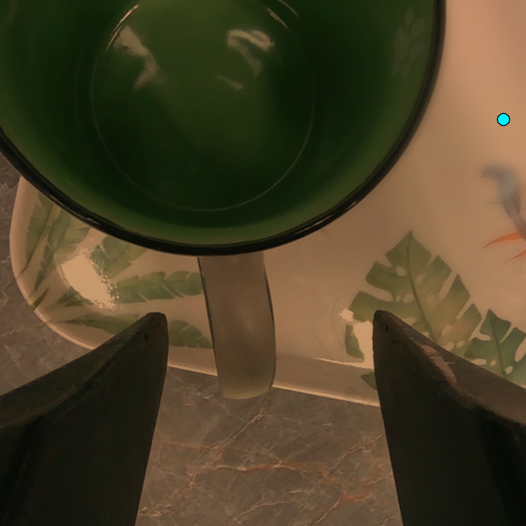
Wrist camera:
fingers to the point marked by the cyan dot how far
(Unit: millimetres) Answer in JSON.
{"answer_mm": 160}
